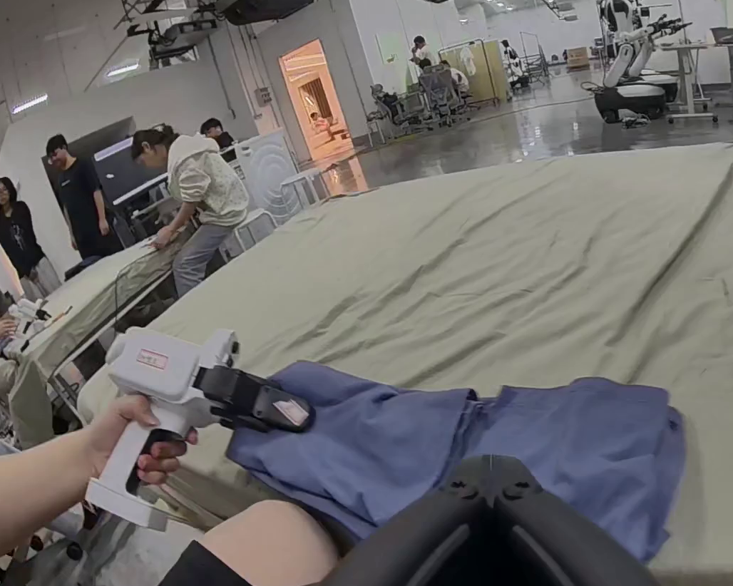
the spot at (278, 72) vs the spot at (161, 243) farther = the spot at (278, 72)
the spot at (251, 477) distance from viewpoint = 438 millimetres
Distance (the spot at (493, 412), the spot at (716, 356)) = 238 millimetres
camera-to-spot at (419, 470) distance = 317 millimetres
